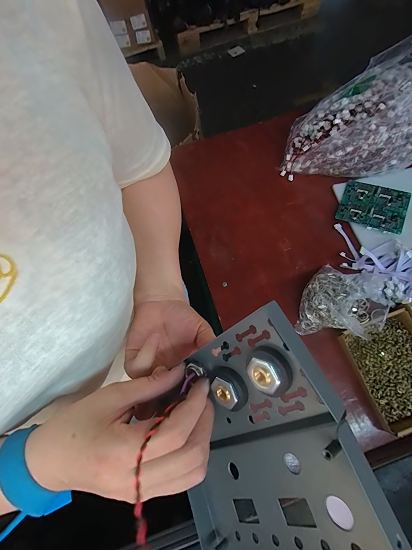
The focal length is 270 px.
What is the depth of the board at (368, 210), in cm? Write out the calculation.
Edge pixels: (341, 198), (406, 214)
Real size ~ 15.4 cm
Size in the image = sqrt((406 - 341)**2 + (214 - 198)**2) = 67 px
Depth = focal length * real size / size in the image = 270 * 15.4 / 67 = 62.1 cm
